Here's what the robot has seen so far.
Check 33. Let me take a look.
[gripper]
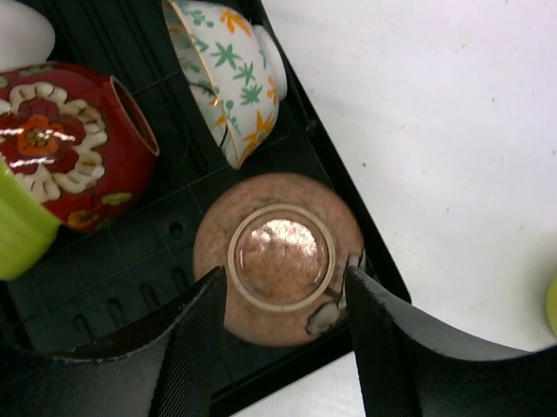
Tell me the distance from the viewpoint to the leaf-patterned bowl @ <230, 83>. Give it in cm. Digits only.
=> 22.0
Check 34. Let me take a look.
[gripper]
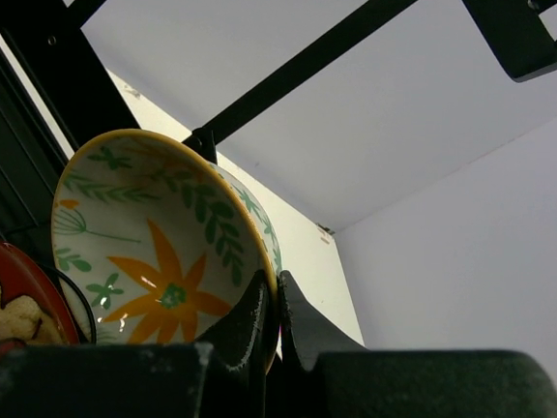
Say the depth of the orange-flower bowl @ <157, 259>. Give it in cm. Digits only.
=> 20.1
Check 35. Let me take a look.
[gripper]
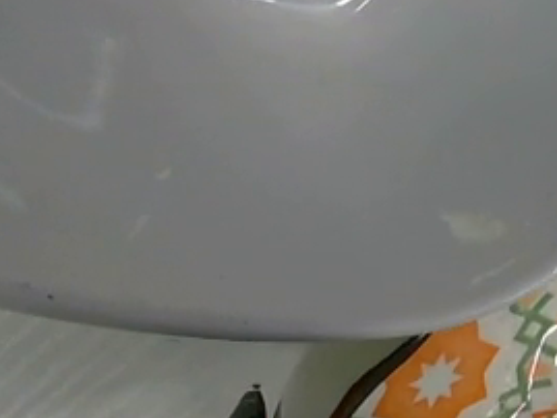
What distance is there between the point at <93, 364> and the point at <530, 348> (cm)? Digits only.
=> 8.7
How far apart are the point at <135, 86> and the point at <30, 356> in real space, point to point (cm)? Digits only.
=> 5.8
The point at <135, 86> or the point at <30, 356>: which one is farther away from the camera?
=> point at <30, 356>
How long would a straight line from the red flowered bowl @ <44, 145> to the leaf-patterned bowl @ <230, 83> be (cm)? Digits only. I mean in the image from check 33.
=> 10.8
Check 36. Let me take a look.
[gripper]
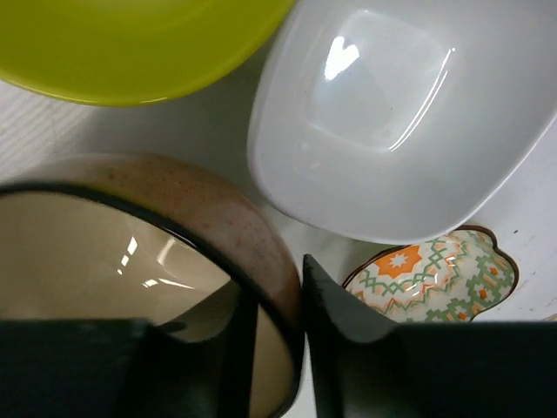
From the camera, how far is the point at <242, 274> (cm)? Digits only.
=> 9.2
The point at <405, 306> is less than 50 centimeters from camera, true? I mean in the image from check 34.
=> nope
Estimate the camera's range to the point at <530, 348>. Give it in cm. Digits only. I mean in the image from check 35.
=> 16.3
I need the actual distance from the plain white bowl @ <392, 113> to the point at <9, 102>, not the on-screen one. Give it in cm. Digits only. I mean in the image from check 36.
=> 16.1
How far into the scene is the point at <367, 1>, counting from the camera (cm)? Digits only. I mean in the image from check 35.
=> 12.3
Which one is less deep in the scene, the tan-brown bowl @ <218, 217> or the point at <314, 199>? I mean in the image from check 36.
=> tan-brown bowl @ <218, 217>
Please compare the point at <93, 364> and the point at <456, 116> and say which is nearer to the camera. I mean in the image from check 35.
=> point at <456, 116>
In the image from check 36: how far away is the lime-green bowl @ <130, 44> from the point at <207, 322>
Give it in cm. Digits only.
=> 9.3
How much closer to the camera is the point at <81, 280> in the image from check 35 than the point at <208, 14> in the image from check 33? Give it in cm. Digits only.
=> 14.1
